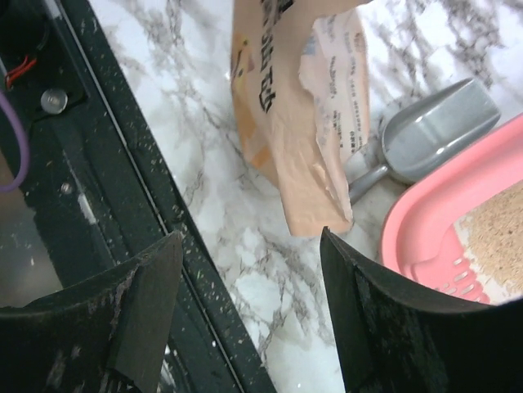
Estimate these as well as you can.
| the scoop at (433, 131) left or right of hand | right |
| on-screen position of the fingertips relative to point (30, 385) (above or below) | above |
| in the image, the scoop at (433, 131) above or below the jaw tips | above |
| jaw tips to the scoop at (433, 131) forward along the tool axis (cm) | 20.7 |
